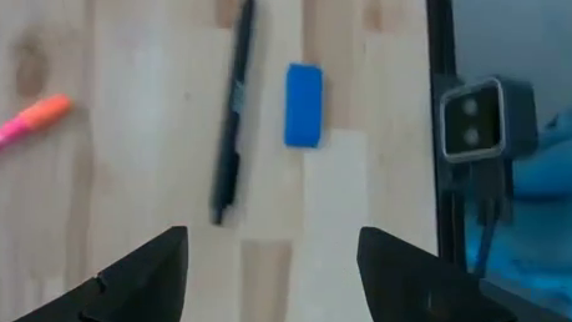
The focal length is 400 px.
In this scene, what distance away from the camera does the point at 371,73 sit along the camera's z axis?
11.10 inches

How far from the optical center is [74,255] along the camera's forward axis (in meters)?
0.201

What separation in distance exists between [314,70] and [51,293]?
0.649ft

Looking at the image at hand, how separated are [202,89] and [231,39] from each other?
0.038 meters

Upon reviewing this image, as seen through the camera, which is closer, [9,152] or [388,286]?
[388,286]

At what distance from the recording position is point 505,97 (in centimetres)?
24.2

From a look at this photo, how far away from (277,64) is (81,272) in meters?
0.168

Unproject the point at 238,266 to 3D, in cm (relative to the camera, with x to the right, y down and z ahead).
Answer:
(-2.8, 6.1, 23.1)

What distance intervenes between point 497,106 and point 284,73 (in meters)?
0.125

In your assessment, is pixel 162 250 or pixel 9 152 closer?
pixel 162 250

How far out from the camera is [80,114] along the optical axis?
8.41 inches

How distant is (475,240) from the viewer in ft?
0.895

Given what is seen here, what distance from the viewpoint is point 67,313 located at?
2.27 inches

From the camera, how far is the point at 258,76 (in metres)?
0.253

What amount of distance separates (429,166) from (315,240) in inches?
3.85

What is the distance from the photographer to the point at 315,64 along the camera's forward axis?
26.8 cm

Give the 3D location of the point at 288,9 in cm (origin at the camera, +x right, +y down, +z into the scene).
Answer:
(0.1, -9.8, 26.8)

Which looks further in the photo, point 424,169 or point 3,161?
point 424,169

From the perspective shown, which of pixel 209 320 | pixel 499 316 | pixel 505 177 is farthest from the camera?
pixel 505 177

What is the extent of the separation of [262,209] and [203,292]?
0.193ft

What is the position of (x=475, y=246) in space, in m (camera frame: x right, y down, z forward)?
(0.122, 0.056, 0.273)

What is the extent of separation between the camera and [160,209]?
8.67 inches

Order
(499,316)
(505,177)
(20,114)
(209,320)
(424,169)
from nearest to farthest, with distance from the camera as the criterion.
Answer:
(499,316), (20,114), (209,320), (505,177), (424,169)
